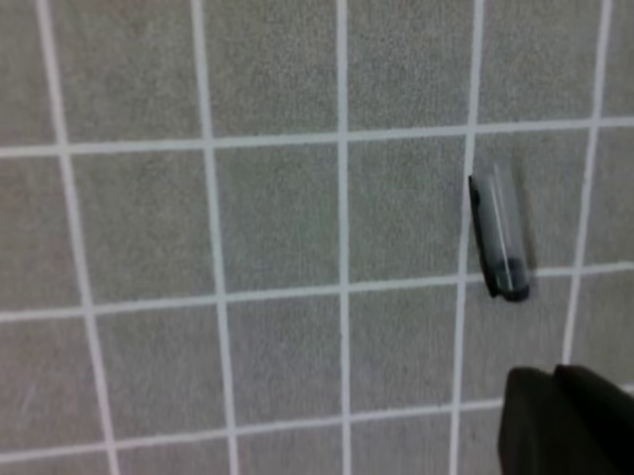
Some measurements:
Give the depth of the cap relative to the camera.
186 millimetres
